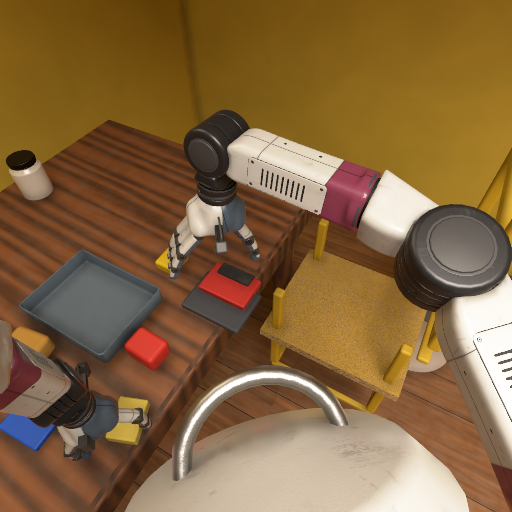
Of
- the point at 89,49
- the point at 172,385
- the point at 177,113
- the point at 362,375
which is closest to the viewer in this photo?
the point at 172,385

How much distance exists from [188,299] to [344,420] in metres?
0.819

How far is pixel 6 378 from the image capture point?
13.58 inches

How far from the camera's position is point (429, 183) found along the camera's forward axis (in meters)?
1.803

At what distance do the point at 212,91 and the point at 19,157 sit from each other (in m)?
1.206

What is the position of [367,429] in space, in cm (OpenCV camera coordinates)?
(4.0, 6.2, 13.7)

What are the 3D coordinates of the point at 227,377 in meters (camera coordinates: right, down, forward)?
(-0.010, 0.044, 0.139)

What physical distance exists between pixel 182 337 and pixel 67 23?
3.979 ft

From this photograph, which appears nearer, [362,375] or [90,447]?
[90,447]

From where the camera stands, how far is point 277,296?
1080 mm

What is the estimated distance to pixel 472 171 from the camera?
5.464 feet

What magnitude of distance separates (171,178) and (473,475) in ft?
4.785

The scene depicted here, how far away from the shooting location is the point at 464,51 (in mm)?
1388

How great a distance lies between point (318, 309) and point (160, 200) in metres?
0.610

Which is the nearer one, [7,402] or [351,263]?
[7,402]

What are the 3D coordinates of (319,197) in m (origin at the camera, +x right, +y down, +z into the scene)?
(0.074, -0.069, 0.453)

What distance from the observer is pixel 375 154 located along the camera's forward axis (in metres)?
1.841

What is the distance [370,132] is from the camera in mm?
1778

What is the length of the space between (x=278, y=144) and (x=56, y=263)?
2.634 feet

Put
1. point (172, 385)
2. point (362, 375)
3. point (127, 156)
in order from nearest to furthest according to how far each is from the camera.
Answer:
point (172, 385) < point (362, 375) < point (127, 156)

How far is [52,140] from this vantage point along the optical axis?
147.6 cm

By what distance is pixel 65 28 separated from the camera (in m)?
1.358

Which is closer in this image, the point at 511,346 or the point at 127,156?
the point at 511,346
